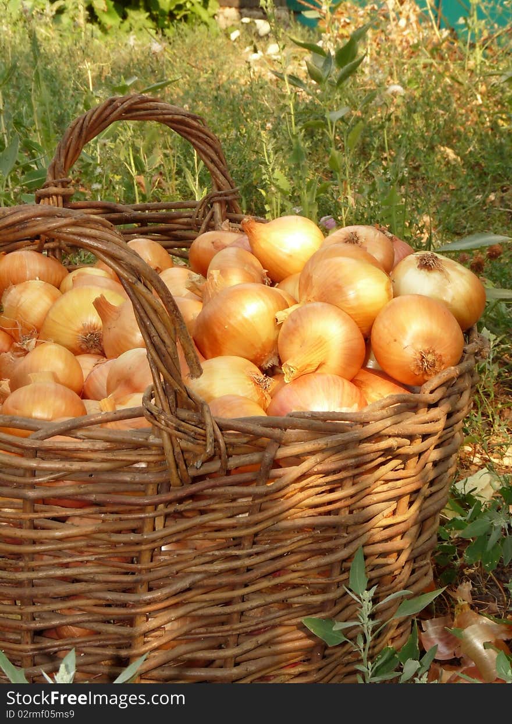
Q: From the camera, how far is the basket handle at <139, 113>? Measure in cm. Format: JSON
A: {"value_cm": 107.8}
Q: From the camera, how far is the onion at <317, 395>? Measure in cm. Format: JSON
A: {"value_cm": 86.5}
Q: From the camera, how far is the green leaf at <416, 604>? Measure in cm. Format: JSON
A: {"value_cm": 86.2}
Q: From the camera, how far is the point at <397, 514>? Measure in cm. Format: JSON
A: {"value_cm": 87.3}
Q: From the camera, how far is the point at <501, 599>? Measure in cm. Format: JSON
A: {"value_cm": 103.5}
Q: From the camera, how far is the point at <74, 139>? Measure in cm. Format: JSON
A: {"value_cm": 109.4}
